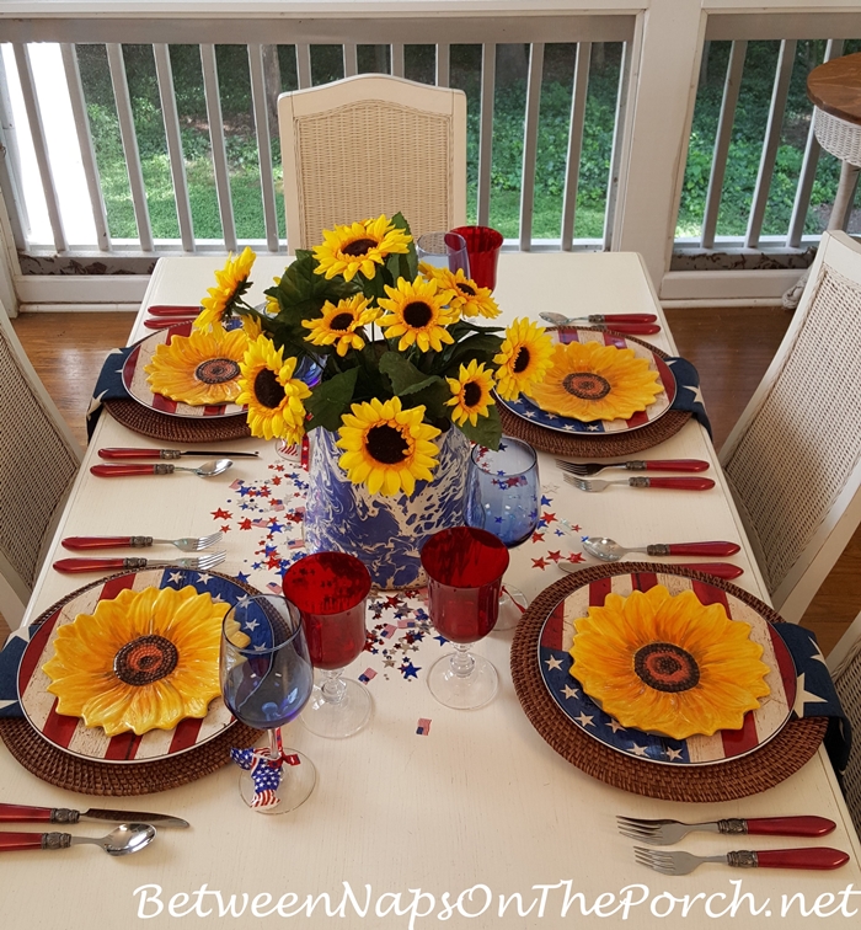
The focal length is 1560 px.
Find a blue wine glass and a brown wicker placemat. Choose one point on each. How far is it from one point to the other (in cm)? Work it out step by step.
Blue wine glass: pixel (269, 688), depth ≈ 148.9 cm
Brown wicker placemat: pixel (630, 767), depth ≈ 156.8 cm
Offset in the image plane ≈ 36.5 cm
Depth offset = 156.8 − 148.9 = 7.9 cm
Total distance = √(offset in the image plane² + depth offset²) = √(36.5² + 7.9²) = 37.3 cm
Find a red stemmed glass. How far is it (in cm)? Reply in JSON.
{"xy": [331, 636], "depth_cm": 153.6}
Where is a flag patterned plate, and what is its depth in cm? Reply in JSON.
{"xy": [650, 742], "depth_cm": 158.2}
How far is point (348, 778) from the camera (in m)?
1.593
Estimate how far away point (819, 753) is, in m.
1.603
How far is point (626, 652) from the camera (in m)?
1.675
